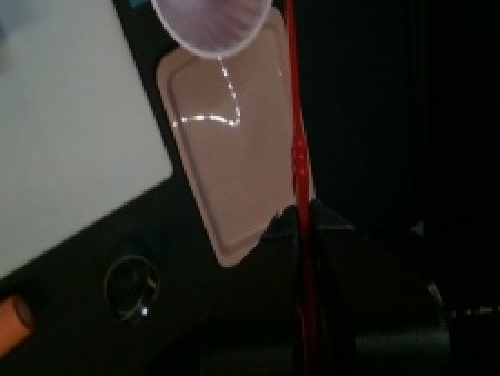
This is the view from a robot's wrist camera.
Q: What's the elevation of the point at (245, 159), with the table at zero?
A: 0.0 cm
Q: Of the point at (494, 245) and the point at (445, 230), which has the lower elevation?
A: the point at (445, 230)
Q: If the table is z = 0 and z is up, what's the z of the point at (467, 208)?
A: 9.8 cm
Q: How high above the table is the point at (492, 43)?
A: 11.0 cm
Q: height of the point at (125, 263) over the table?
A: 2.6 cm
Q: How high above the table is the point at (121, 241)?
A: 0.0 cm
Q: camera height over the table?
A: 38.0 cm
